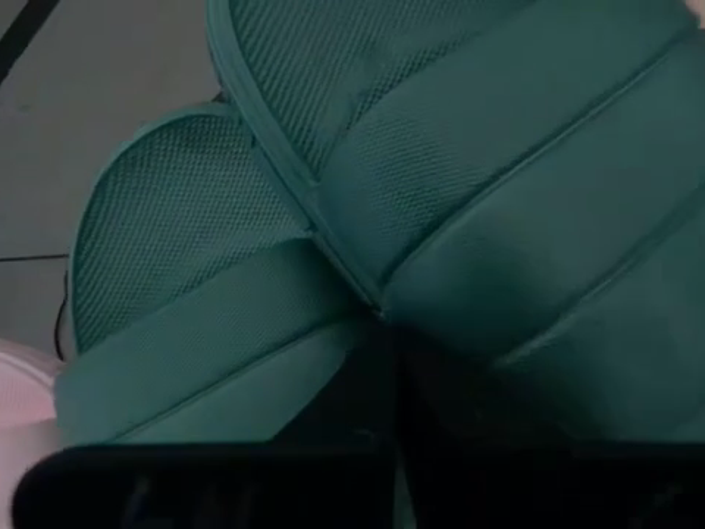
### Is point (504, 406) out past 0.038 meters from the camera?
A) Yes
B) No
A

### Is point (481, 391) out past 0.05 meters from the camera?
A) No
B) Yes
B

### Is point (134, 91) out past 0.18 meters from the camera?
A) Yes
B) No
A

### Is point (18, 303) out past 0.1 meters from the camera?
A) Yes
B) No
A

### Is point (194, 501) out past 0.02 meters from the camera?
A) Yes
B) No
A

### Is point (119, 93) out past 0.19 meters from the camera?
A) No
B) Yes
B

